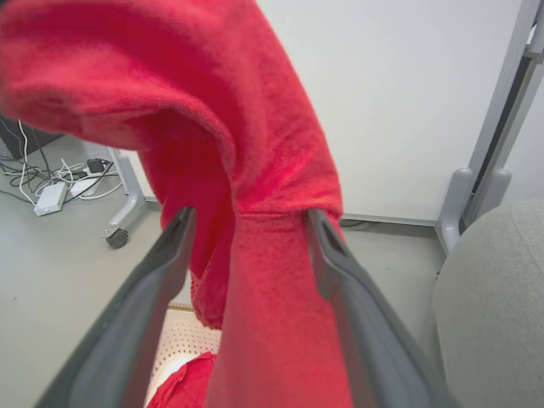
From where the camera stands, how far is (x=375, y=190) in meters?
0.750

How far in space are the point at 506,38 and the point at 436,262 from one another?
1.710 ft

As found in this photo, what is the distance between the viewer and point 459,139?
0.631 metres

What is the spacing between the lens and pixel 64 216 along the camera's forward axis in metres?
1.017

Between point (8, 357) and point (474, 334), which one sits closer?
point (474, 334)

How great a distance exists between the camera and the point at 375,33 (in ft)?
1.788

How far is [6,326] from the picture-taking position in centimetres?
63.9

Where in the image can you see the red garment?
(233, 124)

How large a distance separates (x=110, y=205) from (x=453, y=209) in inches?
45.91

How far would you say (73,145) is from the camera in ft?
5.483

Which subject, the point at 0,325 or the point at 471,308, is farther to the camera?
the point at 0,325

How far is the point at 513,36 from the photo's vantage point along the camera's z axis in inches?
19.77

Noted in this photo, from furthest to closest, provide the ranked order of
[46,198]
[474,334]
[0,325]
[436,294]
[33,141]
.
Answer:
[33,141], [46,198], [0,325], [436,294], [474,334]

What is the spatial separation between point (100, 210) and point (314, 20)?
38.70 inches

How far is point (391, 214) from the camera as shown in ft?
2.581

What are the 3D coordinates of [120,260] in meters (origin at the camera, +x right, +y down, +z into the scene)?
(-0.463, 0.173, 0.811)

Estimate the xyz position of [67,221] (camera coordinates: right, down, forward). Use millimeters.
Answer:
(-781, 68, 986)

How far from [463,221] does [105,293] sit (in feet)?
3.199
